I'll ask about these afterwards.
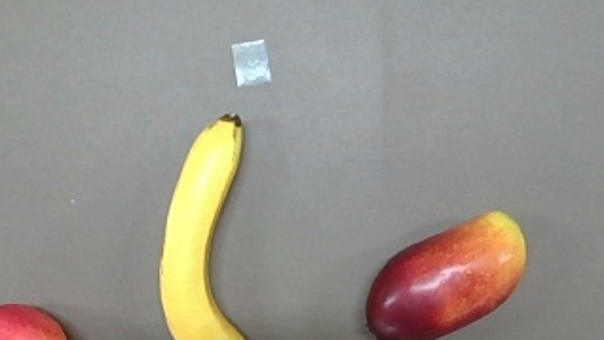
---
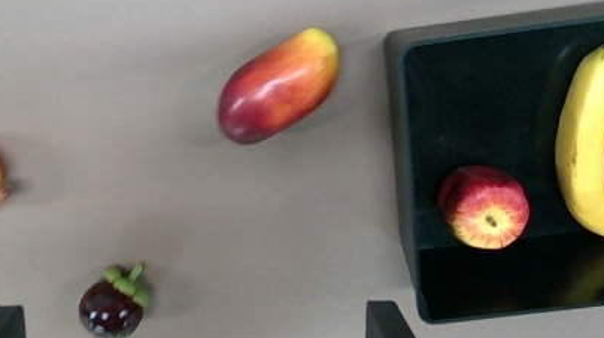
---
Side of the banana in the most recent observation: right.
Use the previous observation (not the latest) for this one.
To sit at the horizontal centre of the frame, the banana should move right.
